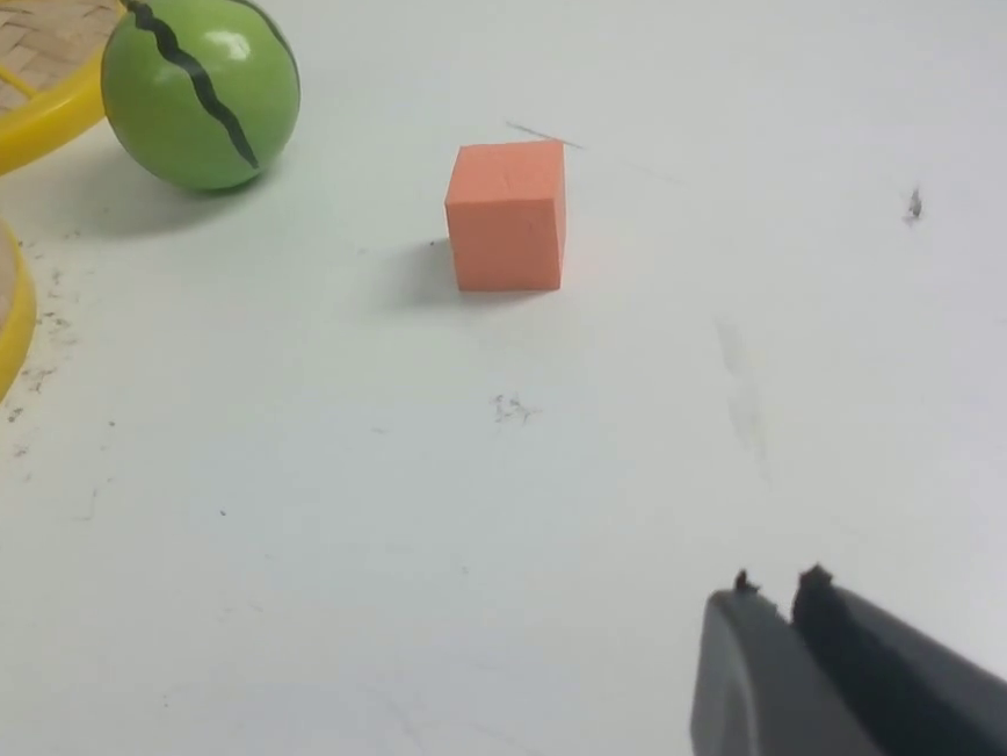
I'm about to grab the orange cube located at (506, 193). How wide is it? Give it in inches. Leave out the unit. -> 1.4
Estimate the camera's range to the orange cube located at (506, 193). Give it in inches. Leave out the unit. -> 12.7
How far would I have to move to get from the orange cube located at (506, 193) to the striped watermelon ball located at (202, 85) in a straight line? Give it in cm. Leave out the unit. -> 12.0
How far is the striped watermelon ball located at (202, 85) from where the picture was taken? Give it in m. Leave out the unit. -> 0.369
